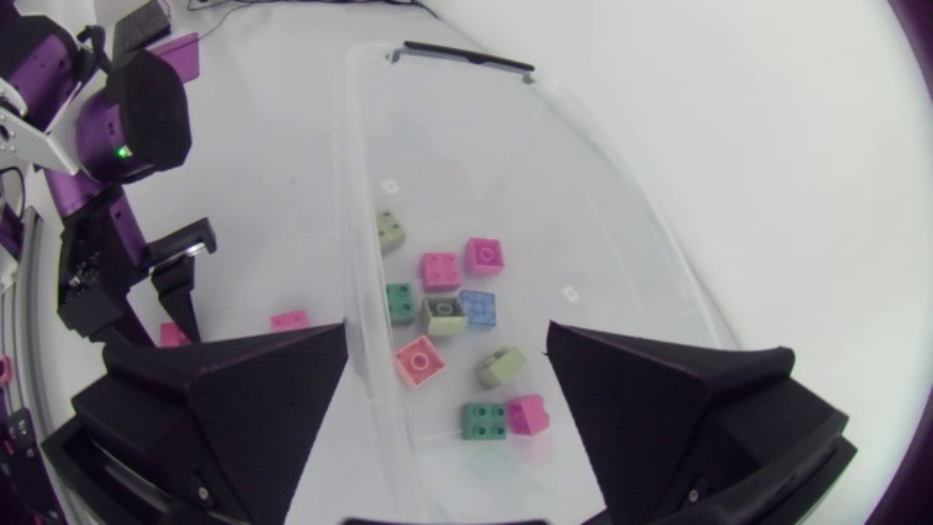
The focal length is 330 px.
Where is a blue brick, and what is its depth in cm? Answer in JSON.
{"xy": [477, 301], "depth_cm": 29.3}
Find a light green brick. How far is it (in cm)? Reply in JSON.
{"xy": [503, 363], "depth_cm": 26.7}
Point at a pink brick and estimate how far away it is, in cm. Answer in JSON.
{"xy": [526, 416], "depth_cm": 23.4}
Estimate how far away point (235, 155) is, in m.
0.32
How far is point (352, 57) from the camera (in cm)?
18.1
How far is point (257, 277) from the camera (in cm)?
26.5
